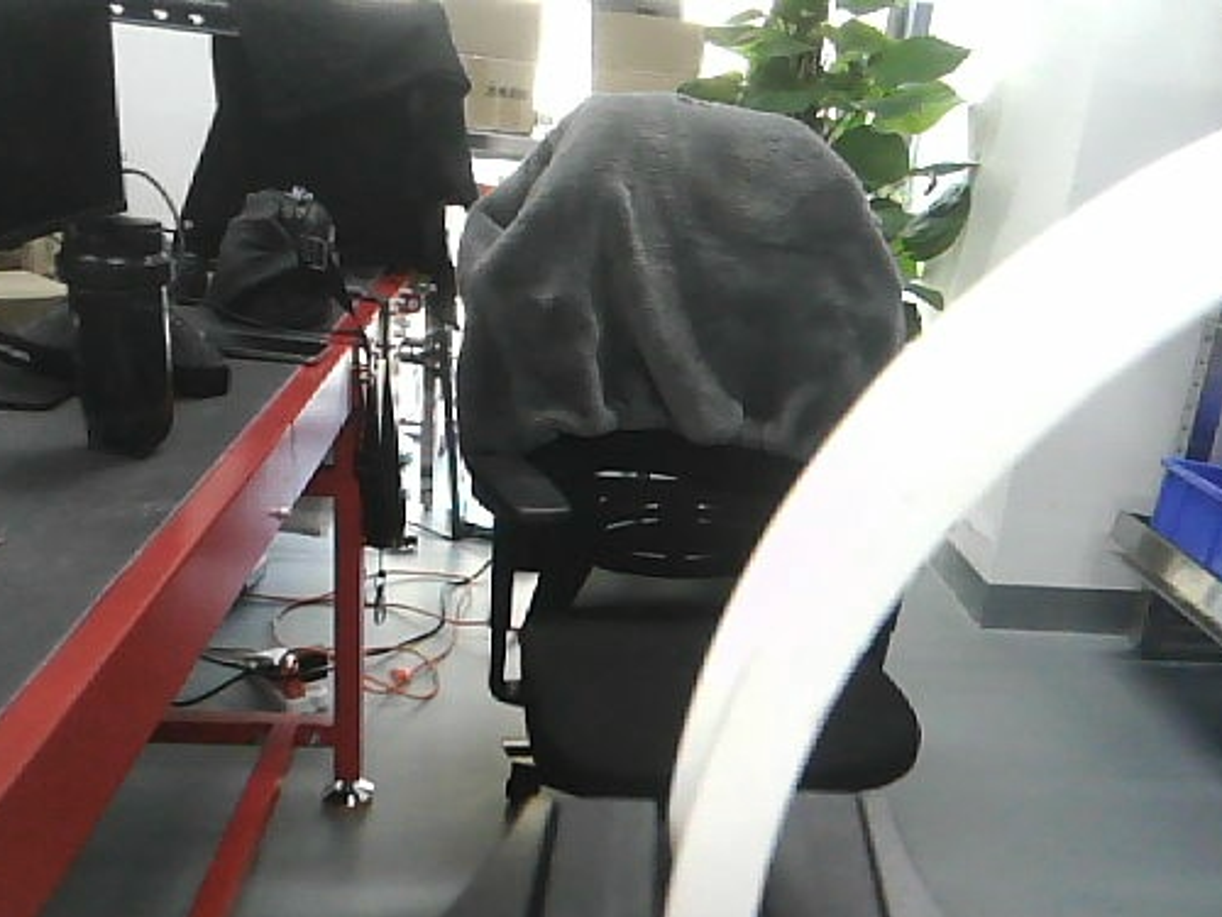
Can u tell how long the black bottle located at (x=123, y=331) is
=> Approximately 213 millimeters.
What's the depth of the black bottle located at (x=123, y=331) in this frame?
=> Approximately 1062 millimeters.
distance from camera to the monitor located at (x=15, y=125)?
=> Approximately 1206 millimeters.
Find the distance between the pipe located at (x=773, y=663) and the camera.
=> Approximately 85 millimeters.
